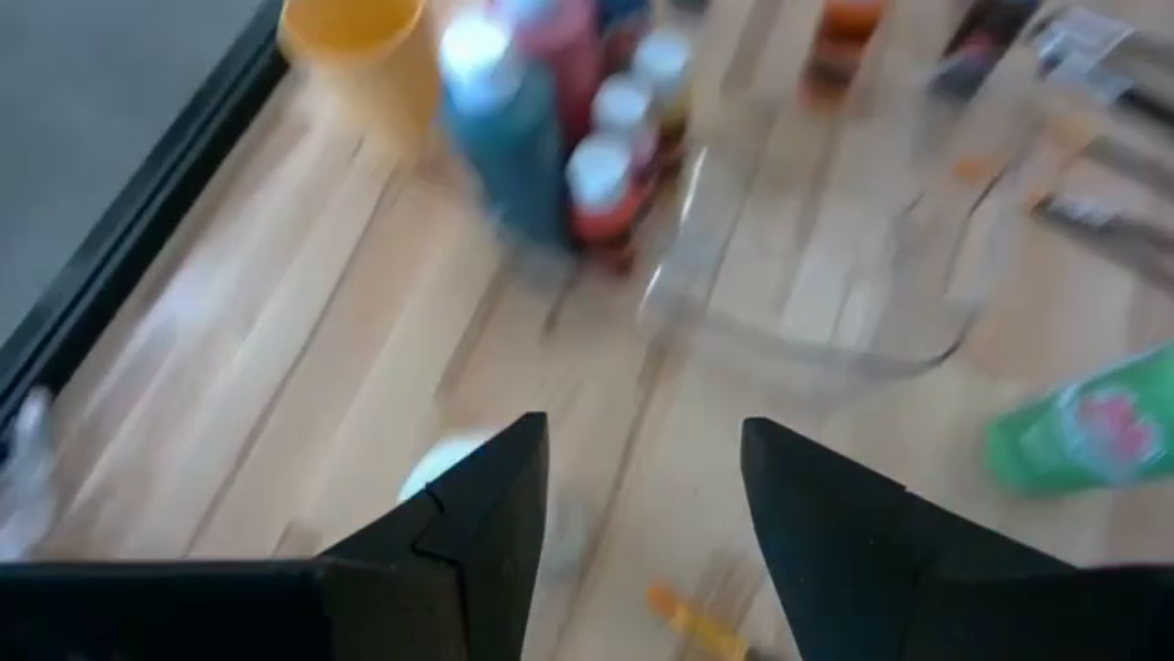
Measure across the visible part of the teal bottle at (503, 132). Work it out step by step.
Physical span ≈ 4.5 cm
Edge pixels: (454, 140), (558, 125)
Apparent span = √((558 - 454)² + (140 - 125)²) = 105 px
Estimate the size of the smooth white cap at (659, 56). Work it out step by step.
Physical span ≈ 3.1 cm
Edge pixels: (642, 39), (683, 81)
Apparent span = √((683 - 642)² + (81 - 39)²) = 59 px
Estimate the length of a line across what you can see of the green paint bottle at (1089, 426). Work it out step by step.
Physical span ≈ 4.2 cm
Edge pixels: (1072, 385), (1114, 485)
Apparent span = √((1114 - 1072)² + (485 - 385)²) = 108 px
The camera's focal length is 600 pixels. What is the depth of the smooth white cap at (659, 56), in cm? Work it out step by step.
Depth = focal length · physical span / apparent span = 600 · 3.1 / 59 = 31.5 cm
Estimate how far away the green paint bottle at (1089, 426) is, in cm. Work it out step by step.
Depth = focal length · physical span / apparent span = 600 · 4.2 / 108 = 23.3 cm
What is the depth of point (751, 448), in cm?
10.2
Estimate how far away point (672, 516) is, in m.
0.316
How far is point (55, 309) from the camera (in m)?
0.375
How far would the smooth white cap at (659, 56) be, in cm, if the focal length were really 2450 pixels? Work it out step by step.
Depth = focal length · physical span / apparent span = 2450 · 3.1 / 59 = 128.7 cm
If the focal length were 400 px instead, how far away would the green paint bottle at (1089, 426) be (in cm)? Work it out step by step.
Depth = focal length · physical span / apparent span = 400 · 4.2 / 108 = 15.6 cm
